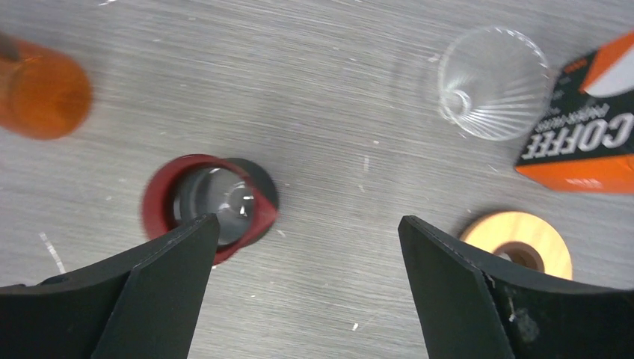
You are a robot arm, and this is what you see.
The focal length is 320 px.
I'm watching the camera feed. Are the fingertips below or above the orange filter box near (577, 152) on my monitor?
Below
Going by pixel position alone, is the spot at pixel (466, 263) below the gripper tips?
Yes
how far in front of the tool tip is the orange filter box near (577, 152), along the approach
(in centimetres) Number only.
11.2
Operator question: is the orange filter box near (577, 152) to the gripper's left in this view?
No
